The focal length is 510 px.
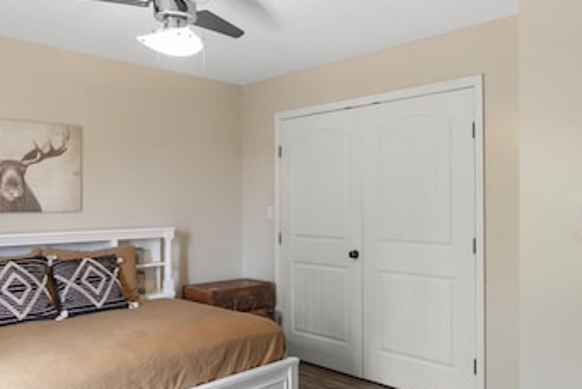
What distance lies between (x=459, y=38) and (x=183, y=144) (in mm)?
2368

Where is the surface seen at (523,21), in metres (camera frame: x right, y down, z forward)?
(1.19, -0.88, 2.58)

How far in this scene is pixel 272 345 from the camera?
284 centimetres

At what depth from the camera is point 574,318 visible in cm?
231

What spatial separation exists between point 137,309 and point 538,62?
270 cm

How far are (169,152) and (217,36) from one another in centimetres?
121

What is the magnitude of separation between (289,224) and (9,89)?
2215mm

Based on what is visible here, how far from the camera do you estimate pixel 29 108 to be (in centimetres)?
364

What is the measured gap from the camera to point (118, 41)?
11.8ft

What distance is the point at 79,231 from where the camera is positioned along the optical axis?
3741mm

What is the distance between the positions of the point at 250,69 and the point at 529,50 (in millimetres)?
2314

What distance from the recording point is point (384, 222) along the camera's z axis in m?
3.63

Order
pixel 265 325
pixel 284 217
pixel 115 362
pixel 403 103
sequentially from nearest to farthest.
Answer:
pixel 115 362
pixel 265 325
pixel 403 103
pixel 284 217

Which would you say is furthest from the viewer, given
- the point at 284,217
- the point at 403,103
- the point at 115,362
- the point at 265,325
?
the point at 284,217

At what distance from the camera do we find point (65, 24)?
10.8 ft

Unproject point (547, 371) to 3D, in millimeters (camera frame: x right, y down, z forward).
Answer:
(1287, 887, 2399)

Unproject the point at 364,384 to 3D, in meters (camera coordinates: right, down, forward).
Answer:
(0.55, 1.42, 3.67)

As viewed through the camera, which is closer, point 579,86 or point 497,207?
point 579,86

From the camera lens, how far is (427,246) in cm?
338

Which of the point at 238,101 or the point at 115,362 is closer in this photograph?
the point at 115,362

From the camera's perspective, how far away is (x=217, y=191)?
15.2 ft

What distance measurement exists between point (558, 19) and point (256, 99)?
2.77 metres

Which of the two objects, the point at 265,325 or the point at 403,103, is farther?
the point at 403,103
